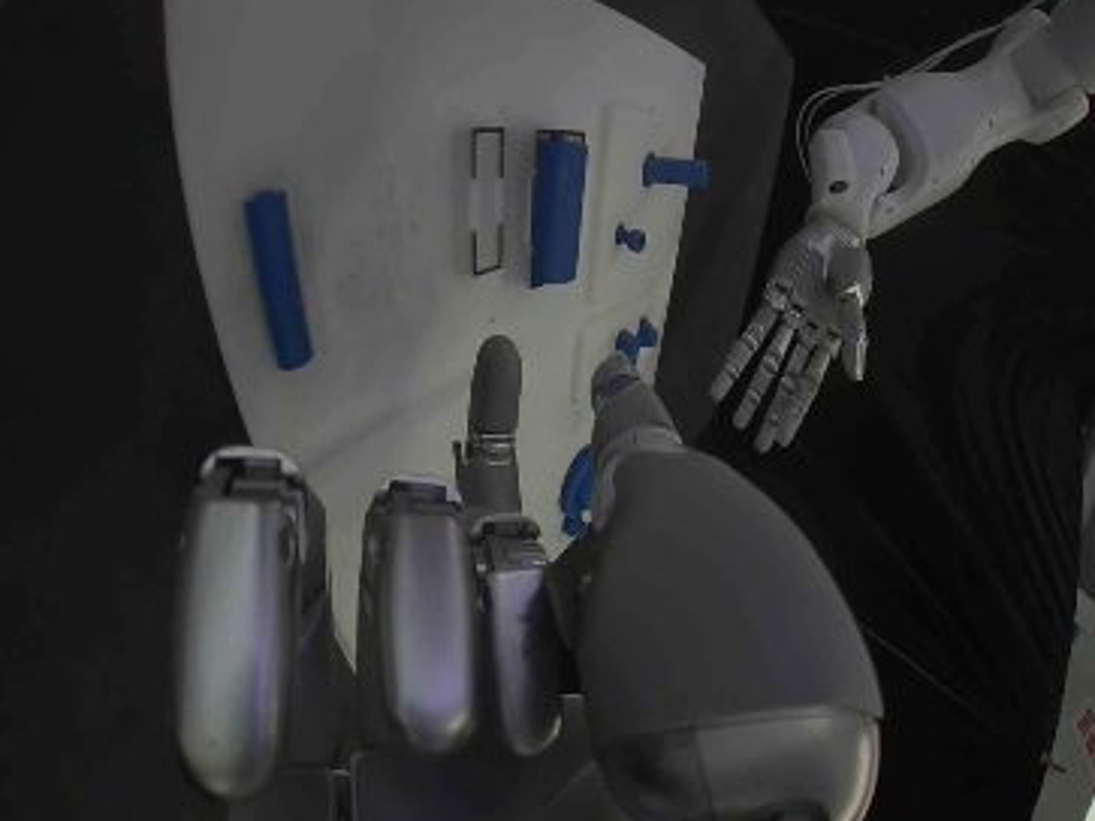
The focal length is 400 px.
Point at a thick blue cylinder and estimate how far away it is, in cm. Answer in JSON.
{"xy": [266, 218], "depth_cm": 9.9}
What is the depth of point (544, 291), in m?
0.25
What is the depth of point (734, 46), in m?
0.32
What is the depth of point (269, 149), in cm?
10.0
